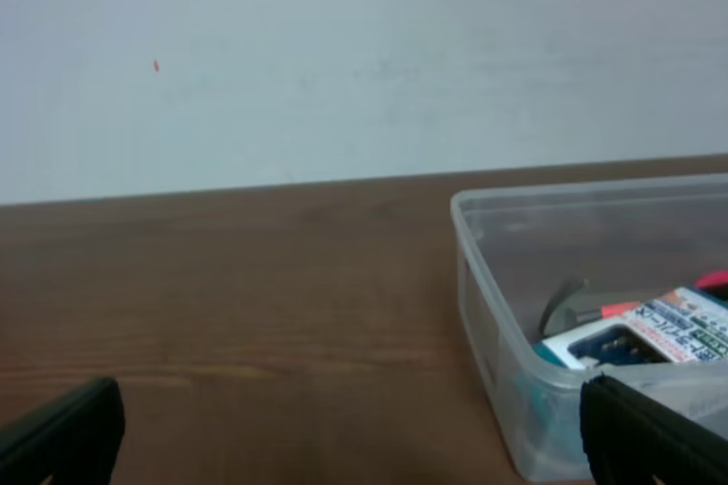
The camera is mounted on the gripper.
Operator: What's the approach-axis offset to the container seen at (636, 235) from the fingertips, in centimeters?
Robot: 25.0 centimeters.
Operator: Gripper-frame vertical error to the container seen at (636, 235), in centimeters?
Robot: Down: 7.8 centimeters.
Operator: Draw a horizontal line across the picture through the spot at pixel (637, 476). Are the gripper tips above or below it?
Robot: Above.
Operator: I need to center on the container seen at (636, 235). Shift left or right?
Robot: Right.
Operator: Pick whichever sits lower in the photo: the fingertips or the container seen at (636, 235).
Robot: The fingertips.
